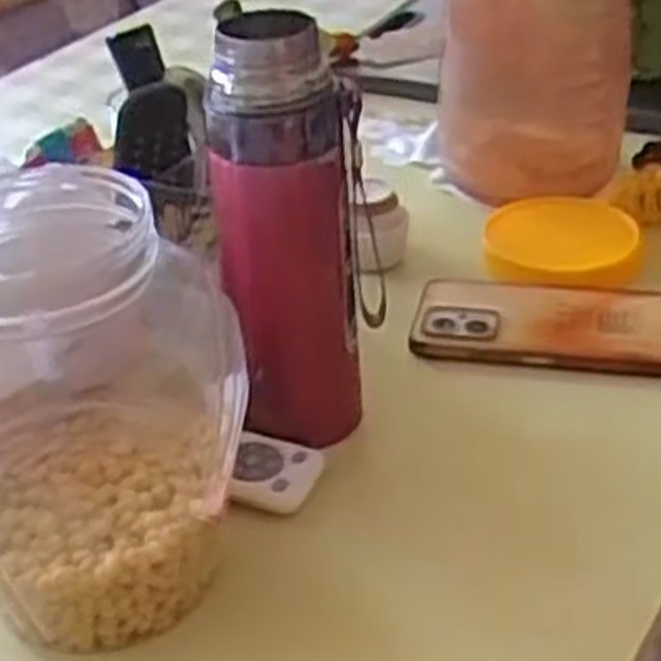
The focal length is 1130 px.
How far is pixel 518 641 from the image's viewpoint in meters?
0.492

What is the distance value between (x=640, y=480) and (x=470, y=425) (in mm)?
88

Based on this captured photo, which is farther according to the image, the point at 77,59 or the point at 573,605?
the point at 77,59

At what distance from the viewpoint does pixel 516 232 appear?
0.721 metres

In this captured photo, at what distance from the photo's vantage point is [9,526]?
0.481 meters

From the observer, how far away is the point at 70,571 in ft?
1.474

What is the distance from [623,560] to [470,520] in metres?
0.071

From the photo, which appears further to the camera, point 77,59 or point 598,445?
point 77,59

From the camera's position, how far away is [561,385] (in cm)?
62.3

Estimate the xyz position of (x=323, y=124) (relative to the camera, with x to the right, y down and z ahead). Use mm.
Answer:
(-3, -92, 506)

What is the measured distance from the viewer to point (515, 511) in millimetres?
553

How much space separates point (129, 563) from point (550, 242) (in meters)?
0.373

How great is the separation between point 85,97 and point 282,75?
61.1 centimetres

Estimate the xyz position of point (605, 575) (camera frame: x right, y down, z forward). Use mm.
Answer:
(123, 110, 522)

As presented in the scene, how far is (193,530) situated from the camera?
0.460 meters

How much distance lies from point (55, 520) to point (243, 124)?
0.631 feet

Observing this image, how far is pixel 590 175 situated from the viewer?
78.4 cm

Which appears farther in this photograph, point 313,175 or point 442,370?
point 442,370

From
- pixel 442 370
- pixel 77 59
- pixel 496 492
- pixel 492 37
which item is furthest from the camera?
pixel 77 59

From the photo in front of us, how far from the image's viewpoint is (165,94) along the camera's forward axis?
0.613 m

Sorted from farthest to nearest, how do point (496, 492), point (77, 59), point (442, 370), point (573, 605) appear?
point (77, 59) > point (442, 370) > point (496, 492) > point (573, 605)

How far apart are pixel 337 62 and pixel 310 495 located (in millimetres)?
550

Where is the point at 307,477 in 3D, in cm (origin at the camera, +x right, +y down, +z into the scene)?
(-1.2, 7.2, 55.7)
